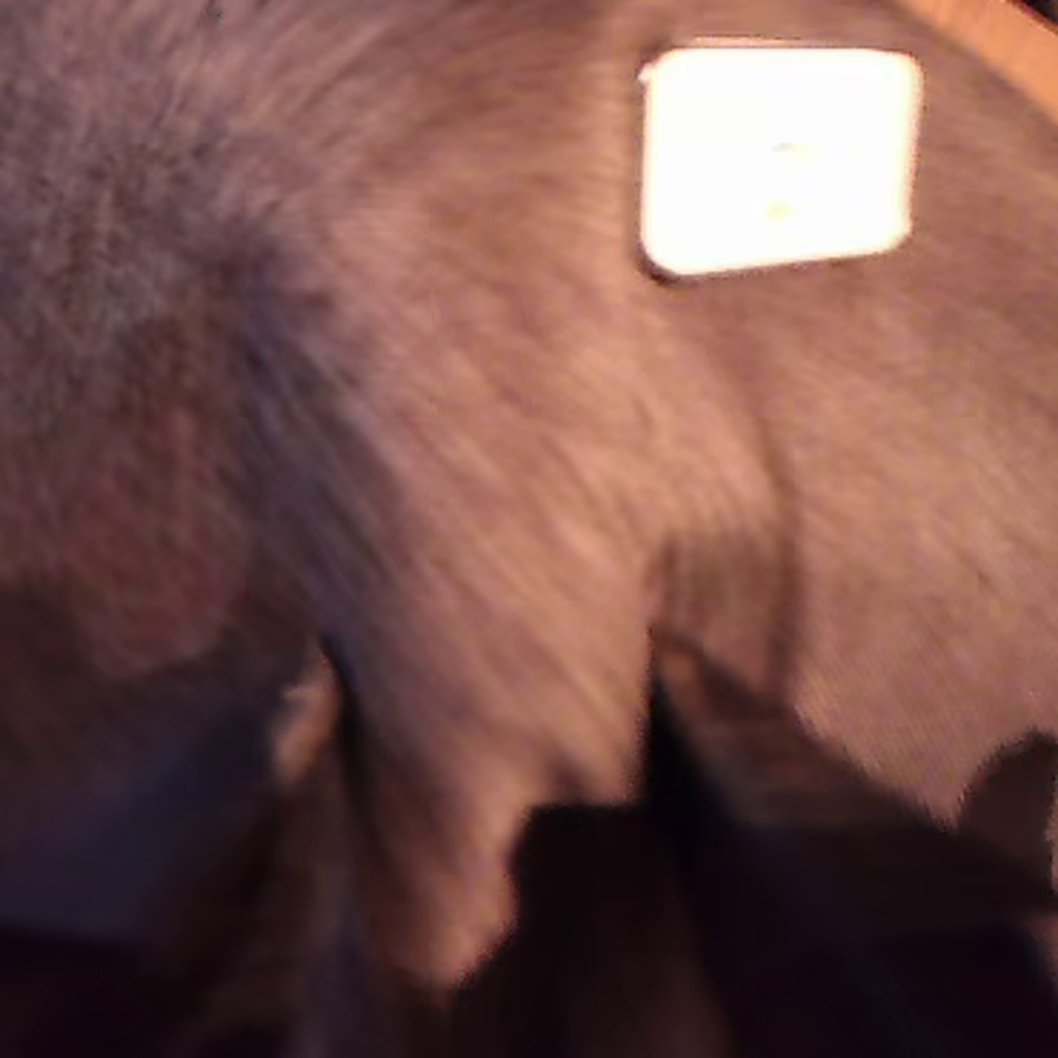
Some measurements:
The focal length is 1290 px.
The small label @ (782, 144) — how wide is it in reality?
Answer:
around 2.2 centimetres
